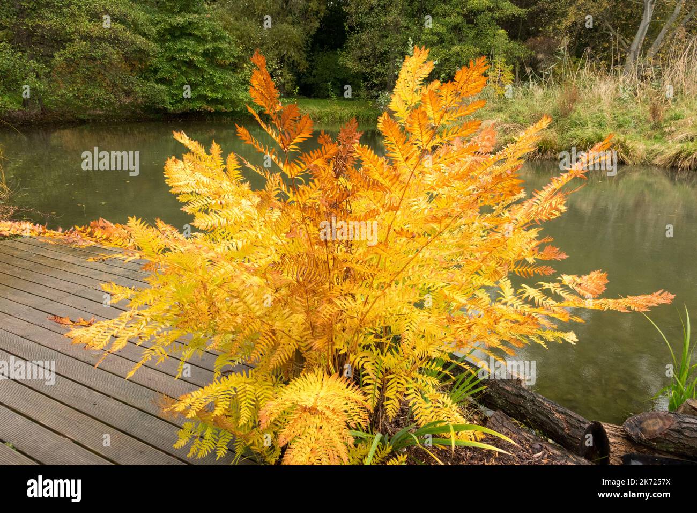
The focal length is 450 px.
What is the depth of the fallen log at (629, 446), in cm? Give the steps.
Endpoints: (609, 455), (672, 455)
Actual span ≈ 27.1 cm
Span in pixels = 672 − 609 = 63 px
Distance = focal length × actual span / span in pixels = 450 × 27.1 / 63 = 193.6 cm
